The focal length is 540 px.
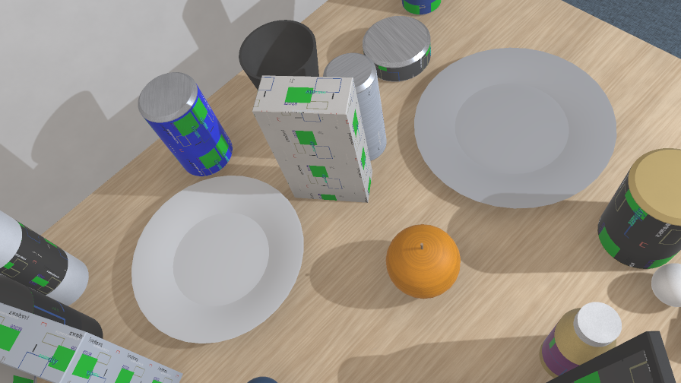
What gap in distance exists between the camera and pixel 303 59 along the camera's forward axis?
659mm

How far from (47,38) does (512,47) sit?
66.1 centimetres

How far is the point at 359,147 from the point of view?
0.53 meters

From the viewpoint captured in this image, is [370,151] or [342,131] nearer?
[342,131]

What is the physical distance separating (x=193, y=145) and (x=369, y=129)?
19.6 cm

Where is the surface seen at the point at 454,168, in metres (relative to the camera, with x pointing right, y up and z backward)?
(0.127, 0.026, -0.601)

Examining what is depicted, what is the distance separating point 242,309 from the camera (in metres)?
0.56

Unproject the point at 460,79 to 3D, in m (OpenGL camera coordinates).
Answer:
(0.146, 0.136, -0.658)

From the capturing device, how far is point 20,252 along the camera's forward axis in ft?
1.70

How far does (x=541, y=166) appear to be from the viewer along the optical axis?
59.4cm

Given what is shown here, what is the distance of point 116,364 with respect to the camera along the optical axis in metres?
0.44

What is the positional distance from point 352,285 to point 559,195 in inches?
9.28

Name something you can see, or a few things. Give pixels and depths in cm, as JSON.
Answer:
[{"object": "plate", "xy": [515, 128], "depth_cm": 62.2}, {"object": "can", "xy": [397, 48], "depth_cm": 66.5}, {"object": "bottle", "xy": [580, 337], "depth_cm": 40.0}]

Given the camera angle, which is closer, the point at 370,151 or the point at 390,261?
the point at 390,261

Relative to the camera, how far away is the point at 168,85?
576mm

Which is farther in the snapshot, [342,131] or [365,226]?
[365,226]

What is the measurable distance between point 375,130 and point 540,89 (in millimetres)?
213

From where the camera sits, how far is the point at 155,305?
0.58 m
